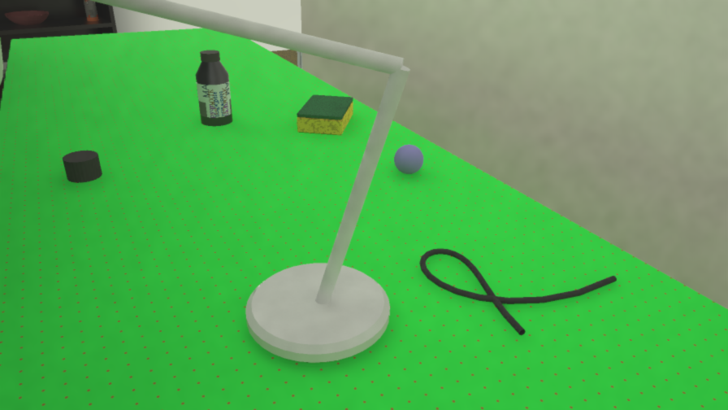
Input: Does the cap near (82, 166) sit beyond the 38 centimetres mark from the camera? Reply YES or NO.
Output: YES
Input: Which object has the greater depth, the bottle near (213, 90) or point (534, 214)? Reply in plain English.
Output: The bottle near (213, 90) is deeper.
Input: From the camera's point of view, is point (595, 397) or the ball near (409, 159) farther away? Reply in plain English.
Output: The ball near (409, 159) is more distant.
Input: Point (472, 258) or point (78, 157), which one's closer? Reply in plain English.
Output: Point (472, 258) is nearer.
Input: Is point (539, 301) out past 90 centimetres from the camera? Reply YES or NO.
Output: NO
